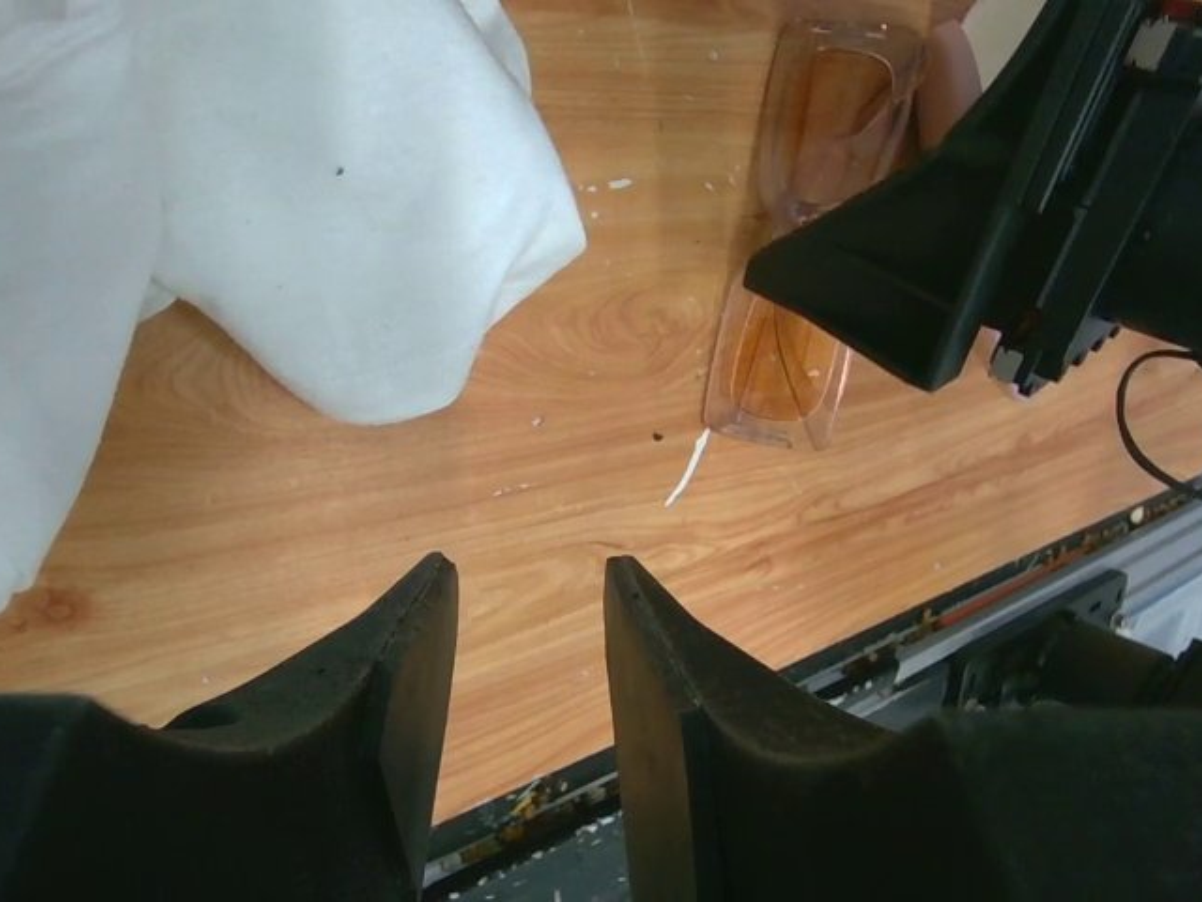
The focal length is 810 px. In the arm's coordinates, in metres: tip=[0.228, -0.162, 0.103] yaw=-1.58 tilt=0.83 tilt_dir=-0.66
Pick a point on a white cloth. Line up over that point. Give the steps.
White cloth: at (4, 160)
Where the gripper would land: (342, 450)
Offset right in the image ≈ -0.074 m
Offset up in the image ≈ 0.068 m
Image right, in the arm's axes = (cos(yaw), sin(yaw)) = (cos(-1.58), sin(-1.58)) = (-0.009, -1.000)
Image up, in the arm's axes = (-sin(yaw), cos(yaw)) = (1.000, -0.009)
Move = offset right * image right + offset up * image up = -0.074 * (-0.009, -1.000) + 0.068 * (1.000, -0.009) = (0.069, 0.073) m
Target = tip + move = (0.228, -0.162) + (0.069, 0.073) = (0.297, -0.089) m
Distance to move = sqrt(0.069^2 + 0.073^2) = 0.100 m
Already lined up (within 0.02 m)? 0.100 >= 0.02, so no
